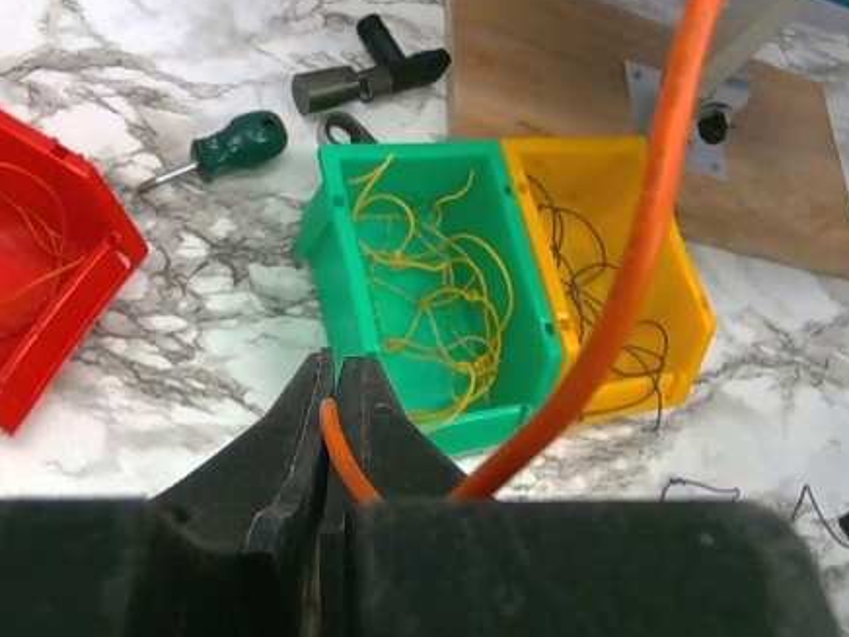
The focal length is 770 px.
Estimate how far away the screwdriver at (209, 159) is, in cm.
46.7
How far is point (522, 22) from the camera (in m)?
0.633
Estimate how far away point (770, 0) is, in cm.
51.2
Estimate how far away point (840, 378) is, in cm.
65.7
